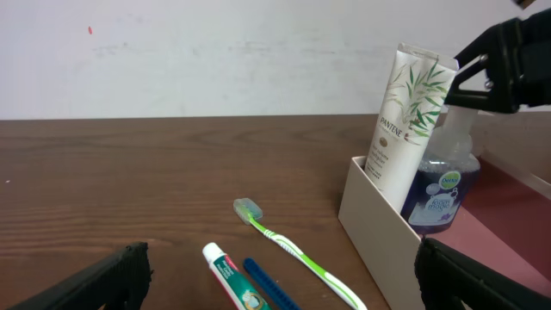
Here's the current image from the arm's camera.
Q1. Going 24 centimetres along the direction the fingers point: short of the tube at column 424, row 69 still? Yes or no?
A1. no

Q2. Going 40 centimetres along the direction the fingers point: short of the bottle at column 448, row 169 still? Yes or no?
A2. no

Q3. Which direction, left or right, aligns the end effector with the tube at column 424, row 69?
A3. right

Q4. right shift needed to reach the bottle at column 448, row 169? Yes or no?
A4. yes

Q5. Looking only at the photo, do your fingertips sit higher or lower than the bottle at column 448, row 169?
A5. lower

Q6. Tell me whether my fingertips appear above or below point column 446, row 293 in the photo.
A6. above

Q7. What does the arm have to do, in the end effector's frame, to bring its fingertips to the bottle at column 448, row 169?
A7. 18.0 centimetres right, then 6.9 centimetres down, then 18.6 centimetres forward

